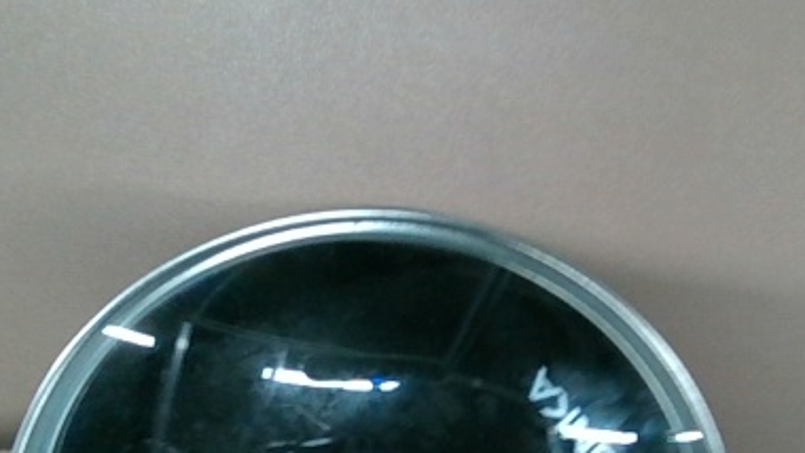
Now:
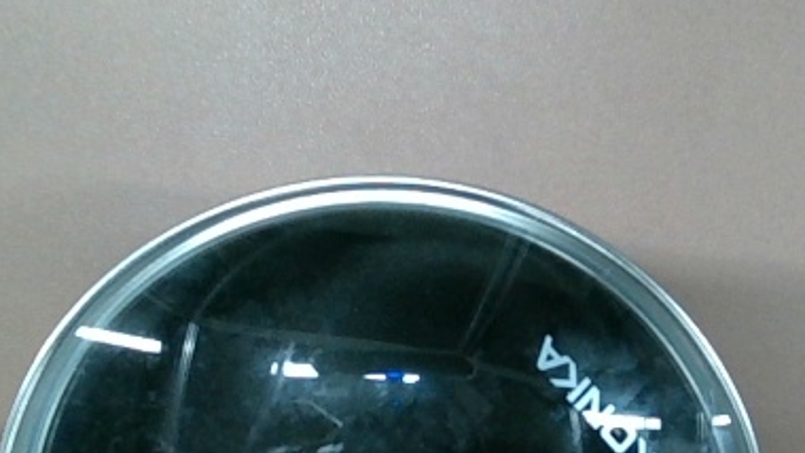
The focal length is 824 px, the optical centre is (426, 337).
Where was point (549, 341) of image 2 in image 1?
[543, 373]
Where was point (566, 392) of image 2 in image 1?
[555, 421]
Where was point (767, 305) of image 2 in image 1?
[743, 330]
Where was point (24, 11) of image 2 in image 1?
[38, 10]
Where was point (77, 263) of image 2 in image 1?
[80, 259]
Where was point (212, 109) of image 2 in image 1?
[221, 115]
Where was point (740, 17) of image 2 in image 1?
[732, 56]
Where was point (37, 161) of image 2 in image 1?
[45, 158]
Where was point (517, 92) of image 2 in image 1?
[517, 115]
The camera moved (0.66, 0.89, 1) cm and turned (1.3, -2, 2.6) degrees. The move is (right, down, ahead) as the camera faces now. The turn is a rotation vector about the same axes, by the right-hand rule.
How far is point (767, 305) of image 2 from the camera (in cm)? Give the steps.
In image 1: (743, 330)
Lens distortion: small
Without the rotation = (743, 330) rotated by (-1.3, 2, -2.6) degrees = (776, 333)
Disparity in y = 333 - 305 = 28 px
Pixels from centre = 333 - 337 = -4 px
Depth = (focal length · move down - pixels from centre · move ahead) / disparity = (824 · 0.89 - (-4) · 1) / 28 = (733.36 - (-4)) / 28 = 737.36 / 28 = 26.3 cm
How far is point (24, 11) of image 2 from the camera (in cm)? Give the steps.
In image 1: (38, 10)
Lens distortion: small
Without the rotation = (38, 10) rotated by (-1.3, 2, -2.6) degrees = (62, 53)
Disparity in y = 53 - 11 = 42 px
Pixels from centre = 53 - 337 = -284 px
Depth = (focal length · move down - pixels from centre · move ahead) / disparity = (824 · 0.89 - (-284) · 1) / 42 = (733.36 - (-284)) / 42 = 1017.36 / 42 = 24.2 cm
